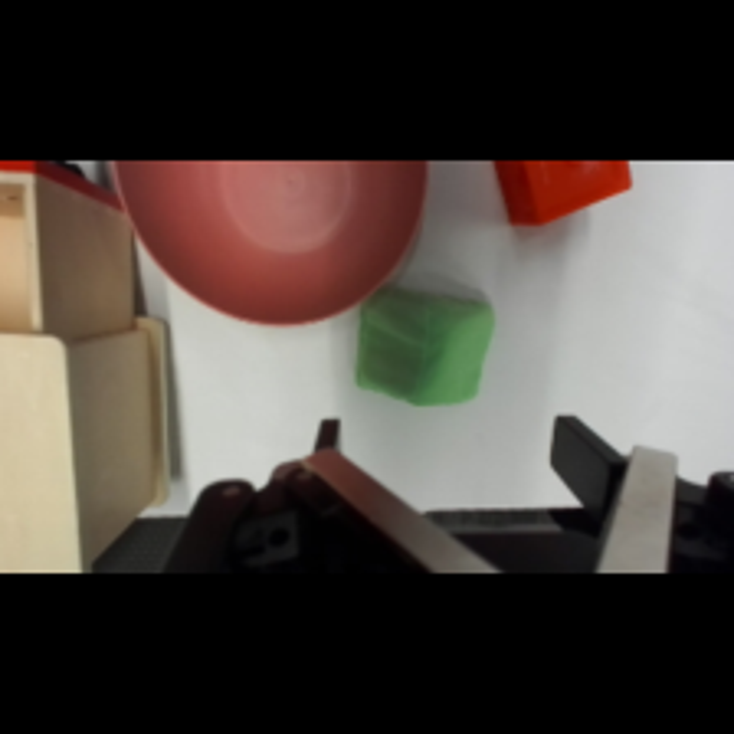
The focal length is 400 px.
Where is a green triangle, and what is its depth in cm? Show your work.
Position in the image: (427, 345)
Edges: (360, 339), (483, 358)
Span in pixels = √((483 - 360)² + (358 - 339)²) = 124 px
Real span ≈ 8.8 cm
Depth = focal length · real span / span in pixels = 400 · 8.8 / 124 = 28.4 cm
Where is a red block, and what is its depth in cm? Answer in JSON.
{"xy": [561, 185], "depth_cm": 22.7}
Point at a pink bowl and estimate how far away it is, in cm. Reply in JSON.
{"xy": [270, 231], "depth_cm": 28.3}
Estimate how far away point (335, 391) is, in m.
0.33
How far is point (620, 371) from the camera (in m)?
0.32
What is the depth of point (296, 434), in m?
0.34
